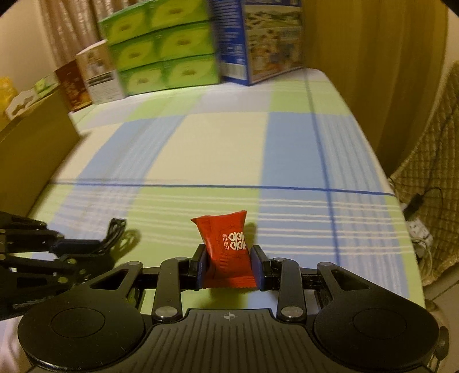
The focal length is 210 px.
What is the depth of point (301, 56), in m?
0.462
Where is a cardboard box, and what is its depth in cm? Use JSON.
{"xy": [45, 143], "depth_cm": 28.9}
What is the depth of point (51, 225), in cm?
23.4
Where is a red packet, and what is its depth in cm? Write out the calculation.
Location: (230, 270)
Edge pixels: (218, 215), (228, 287)
Apparent span = √((228 - 218)² + (287 - 215)²) = 73 px
True span ≈ 4.7 cm
Distance from the camera = focal length · true span / apparent span = 210 · 4.7 / 73 = 13.5 cm
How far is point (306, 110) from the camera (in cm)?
32.9
